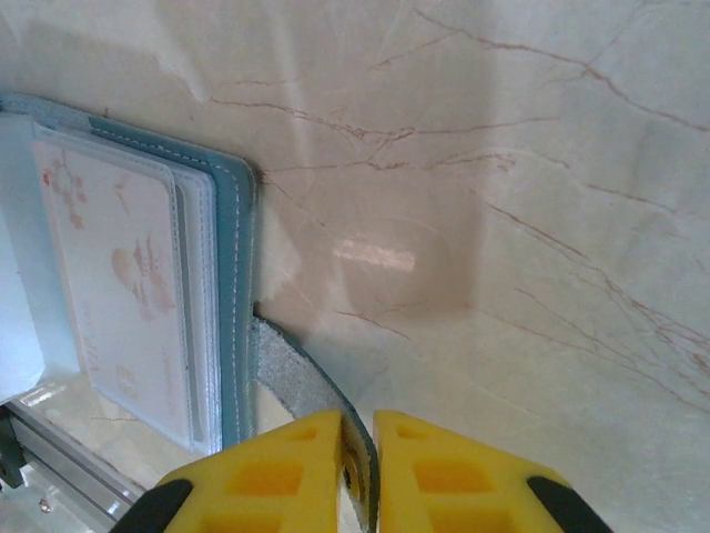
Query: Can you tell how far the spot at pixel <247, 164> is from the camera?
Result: Approximately 99 mm.
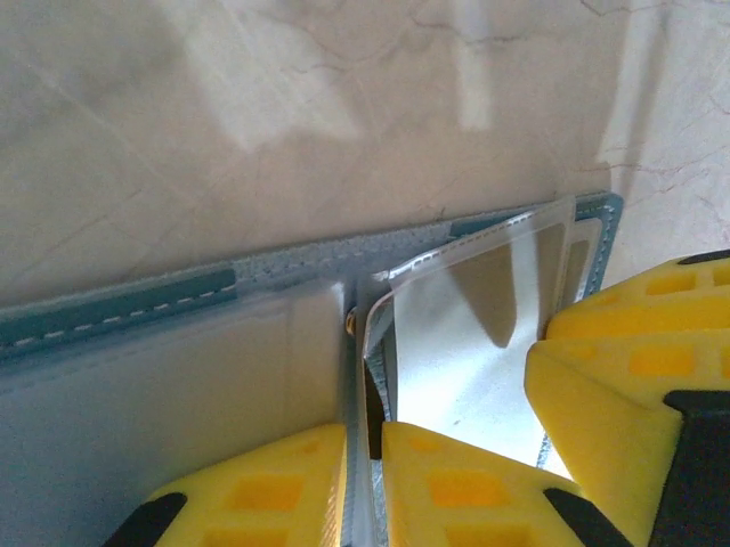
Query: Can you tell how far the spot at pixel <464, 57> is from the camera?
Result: Approximately 74 mm.
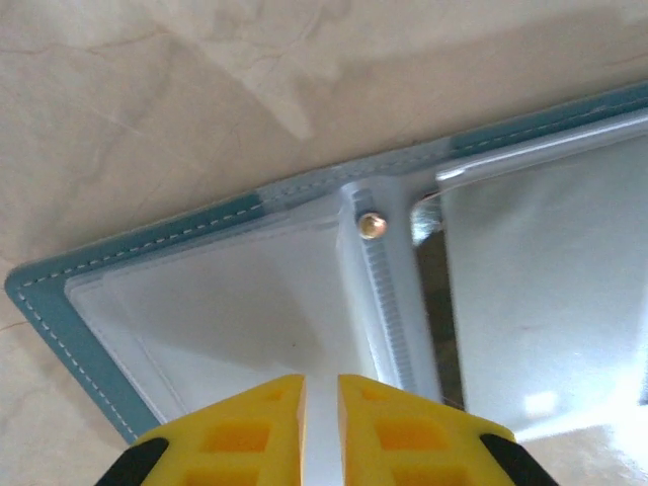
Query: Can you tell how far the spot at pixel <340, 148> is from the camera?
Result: Approximately 86 mm.
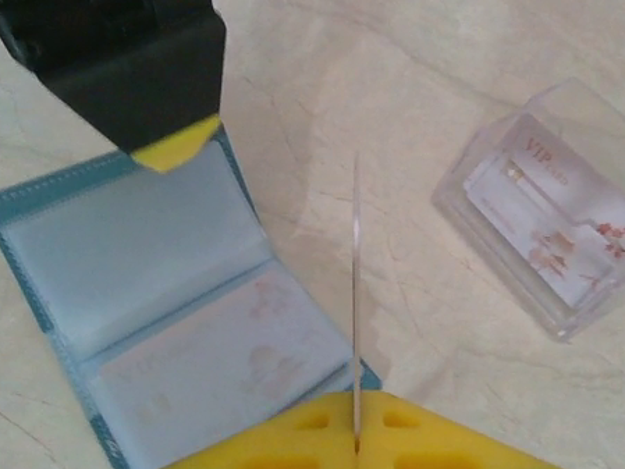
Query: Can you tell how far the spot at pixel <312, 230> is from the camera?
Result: Approximately 289 mm.
